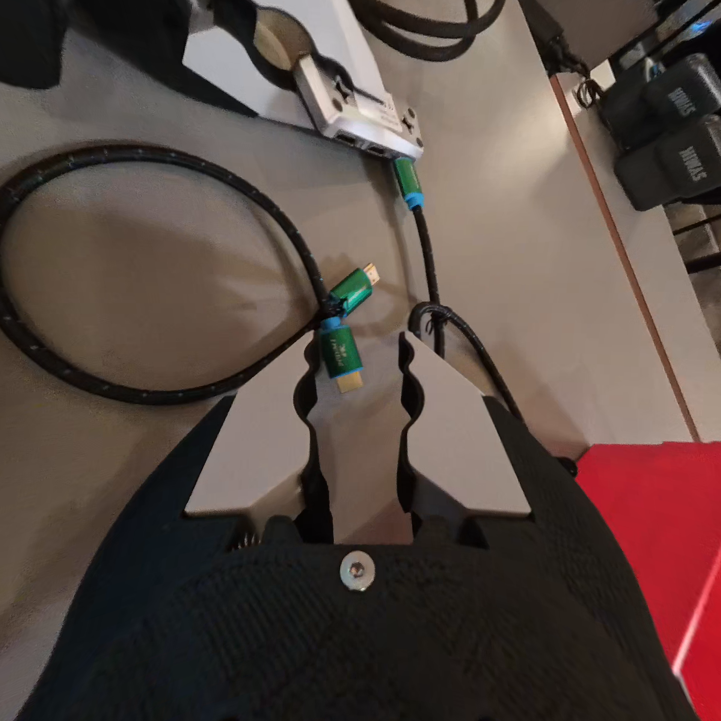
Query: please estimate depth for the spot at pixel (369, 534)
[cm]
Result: About 17.9cm from the camera.
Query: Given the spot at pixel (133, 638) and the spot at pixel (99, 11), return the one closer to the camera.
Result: That's the spot at pixel (133, 638).
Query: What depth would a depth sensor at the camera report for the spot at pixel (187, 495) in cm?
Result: About 6.6cm from the camera.
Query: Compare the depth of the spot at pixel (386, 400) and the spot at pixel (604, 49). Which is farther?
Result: The spot at pixel (604, 49) is further.
